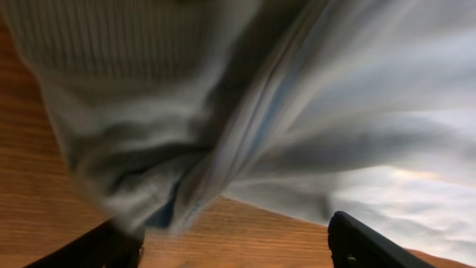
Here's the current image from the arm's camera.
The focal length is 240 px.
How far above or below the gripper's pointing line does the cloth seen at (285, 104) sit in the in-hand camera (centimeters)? 4.7 centimeters up
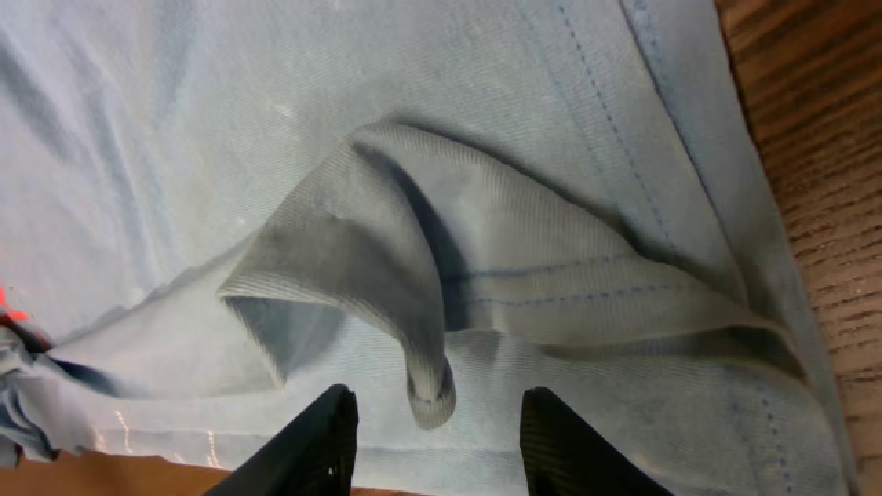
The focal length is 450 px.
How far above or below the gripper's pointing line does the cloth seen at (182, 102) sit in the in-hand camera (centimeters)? 5.4 centimeters up
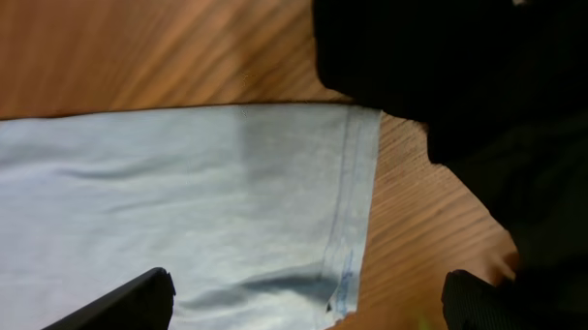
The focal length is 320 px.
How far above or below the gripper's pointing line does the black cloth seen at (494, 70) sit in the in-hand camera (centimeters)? 5.5 centimeters up
